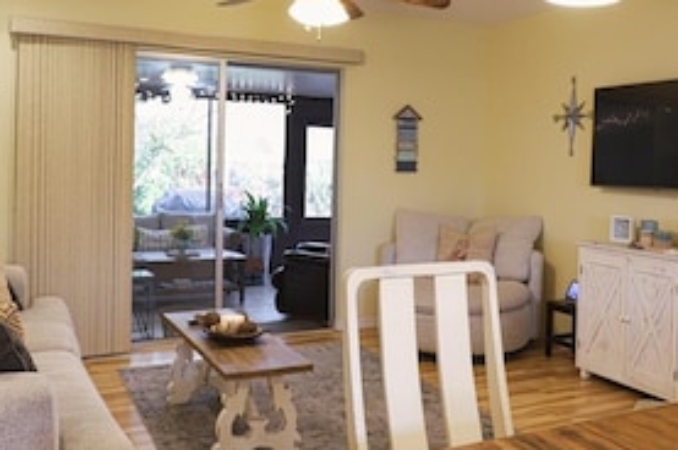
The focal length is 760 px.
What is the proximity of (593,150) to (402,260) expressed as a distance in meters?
1.59

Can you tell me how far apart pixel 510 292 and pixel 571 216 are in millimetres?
778

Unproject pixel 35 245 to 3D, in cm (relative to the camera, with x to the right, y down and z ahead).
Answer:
(-190, 12, 493)

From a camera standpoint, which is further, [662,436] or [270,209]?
[270,209]

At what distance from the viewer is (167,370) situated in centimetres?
472

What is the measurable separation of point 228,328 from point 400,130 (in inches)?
114

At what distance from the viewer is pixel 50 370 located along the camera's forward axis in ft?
10.2

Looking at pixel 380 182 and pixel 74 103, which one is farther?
pixel 380 182

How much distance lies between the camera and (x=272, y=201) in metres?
6.04

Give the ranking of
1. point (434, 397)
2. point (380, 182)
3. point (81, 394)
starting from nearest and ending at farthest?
point (81, 394) → point (434, 397) → point (380, 182)

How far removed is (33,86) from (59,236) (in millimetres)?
961

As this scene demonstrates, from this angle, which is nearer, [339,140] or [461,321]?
[461,321]

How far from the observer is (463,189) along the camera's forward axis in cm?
634

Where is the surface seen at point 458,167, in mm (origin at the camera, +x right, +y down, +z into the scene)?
(1016, -493, 6306)

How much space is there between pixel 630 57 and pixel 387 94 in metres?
1.88

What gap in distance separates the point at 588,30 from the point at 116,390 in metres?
3.86

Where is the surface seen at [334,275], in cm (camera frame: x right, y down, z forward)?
(-3, 38, 601)

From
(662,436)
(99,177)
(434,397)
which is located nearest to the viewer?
(662,436)

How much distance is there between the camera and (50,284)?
16.3ft

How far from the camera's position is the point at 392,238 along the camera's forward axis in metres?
6.05

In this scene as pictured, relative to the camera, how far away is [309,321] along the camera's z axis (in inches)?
242

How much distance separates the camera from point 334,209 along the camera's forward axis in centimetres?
593

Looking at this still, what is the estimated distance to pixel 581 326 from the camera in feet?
15.5
